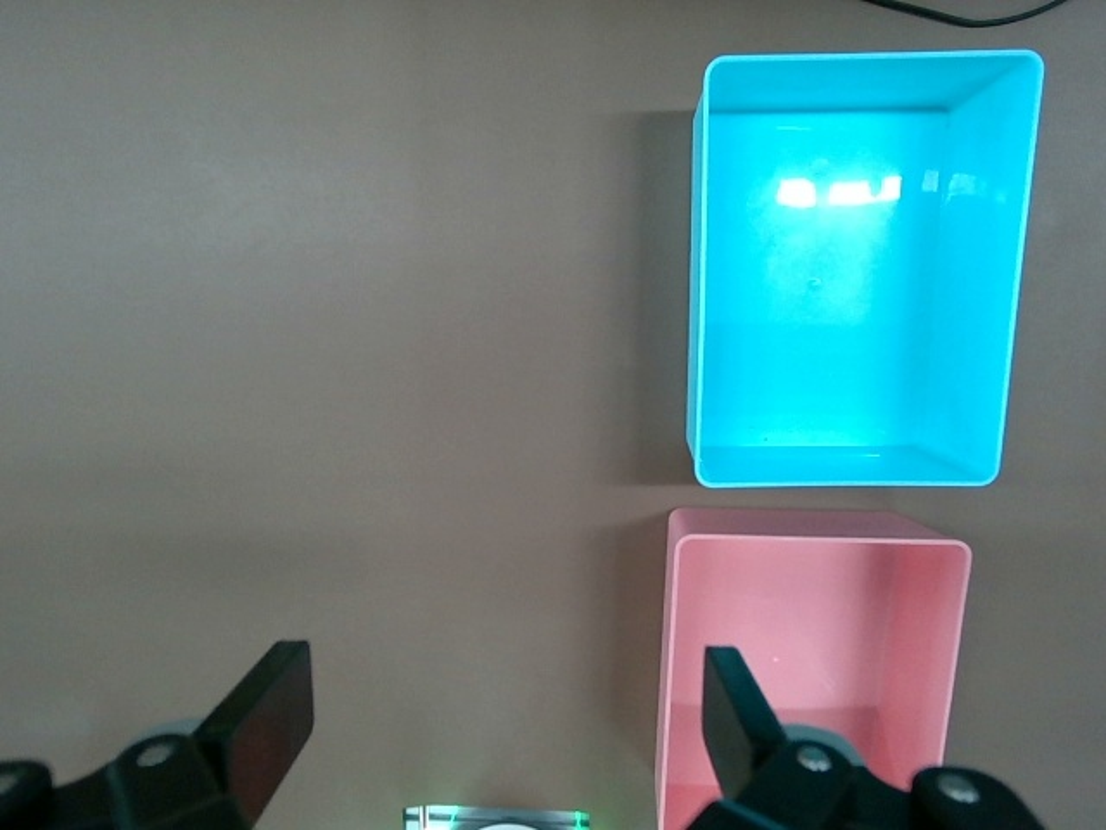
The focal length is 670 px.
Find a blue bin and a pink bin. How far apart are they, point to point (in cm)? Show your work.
Blue bin: at (861, 180), depth ≈ 58.4 cm
Pink bin: at (839, 604), depth ≈ 64.8 cm
Difference across the image ≈ 39.0 cm
Depth difference = 64.8 − 58.4 = 6.4 cm
Total distance = √(difference across the image² + depth difference²) = √(39.0² + 6.4²) = 39.5 cm
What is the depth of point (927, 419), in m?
0.610
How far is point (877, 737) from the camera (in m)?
0.664
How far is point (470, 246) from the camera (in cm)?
59.9
